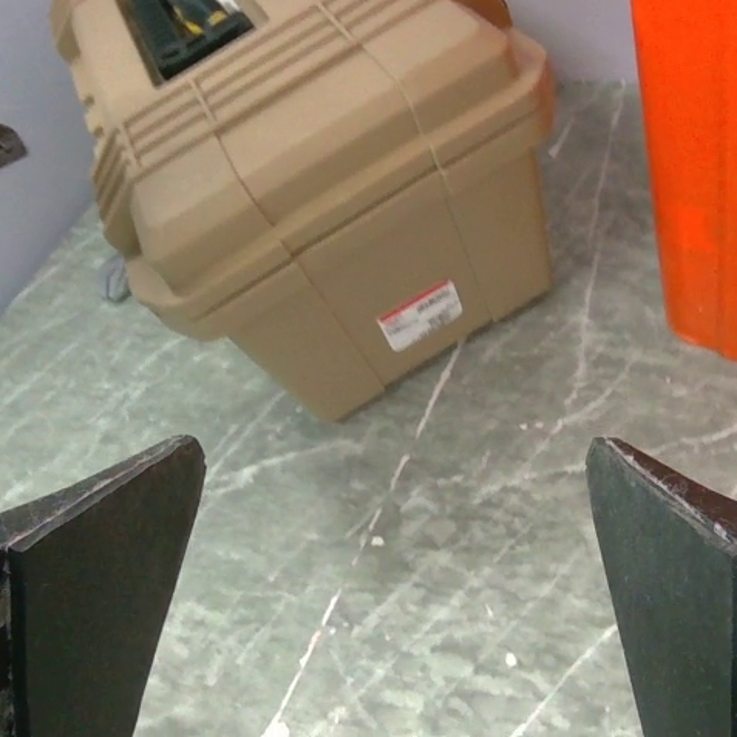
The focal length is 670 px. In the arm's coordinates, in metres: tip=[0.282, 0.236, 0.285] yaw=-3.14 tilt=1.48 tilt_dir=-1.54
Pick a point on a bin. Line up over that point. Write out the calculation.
Bin: pixel (319, 173)
Where the gripper would land: (573, 674)
Error right in the picture ≈ -0.069 m
Error up in the picture ≈ 0.194 m
Picture right, in the arm's axes = (cos(yaw), sin(yaw)) = (cos(-3.14), sin(-3.14)) = (-1.000, -0.002)
Picture up, in the arm's axes = (-sin(yaw), cos(yaw)) = (0.002, -1.000)
Move = error right × picture right + error up × picture up = -0.069 × (-1.000, -0.002) + 0.194 × (0.002, -1.000) = (0.069, -0.194) m
New position = tip + move = (0.282, 0.236) + (0.069, -0.194) = (0.351, 0.042) m
Distance to move = √(0.069² + (-0.194)²) = 0.206 m
Lined up already (within 0.02 m)? 0.206 ≥ 0.02, so no
